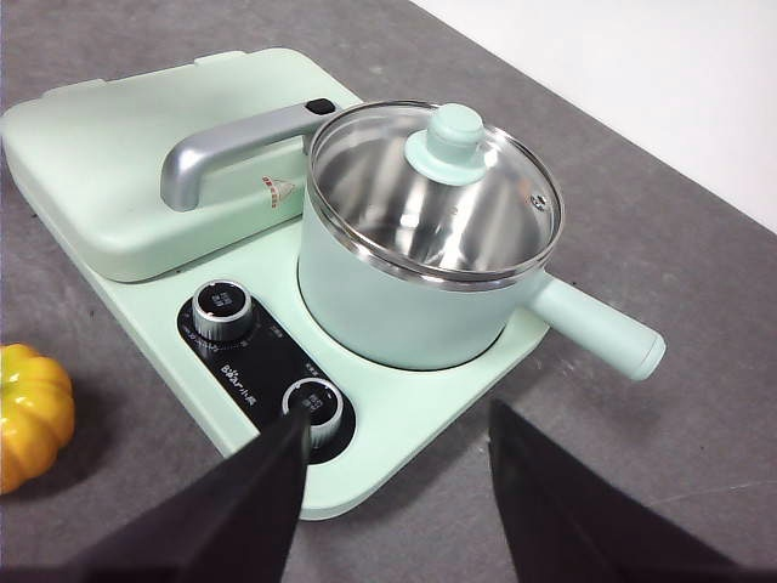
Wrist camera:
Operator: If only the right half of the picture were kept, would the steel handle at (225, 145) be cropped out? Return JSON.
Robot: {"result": "yes"}
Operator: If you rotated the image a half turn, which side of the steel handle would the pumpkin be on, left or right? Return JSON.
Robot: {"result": "right"}
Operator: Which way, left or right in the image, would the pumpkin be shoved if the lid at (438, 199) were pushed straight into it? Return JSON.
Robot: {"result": "left"}
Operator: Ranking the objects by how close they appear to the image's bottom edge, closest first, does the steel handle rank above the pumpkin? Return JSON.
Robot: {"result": "no"}
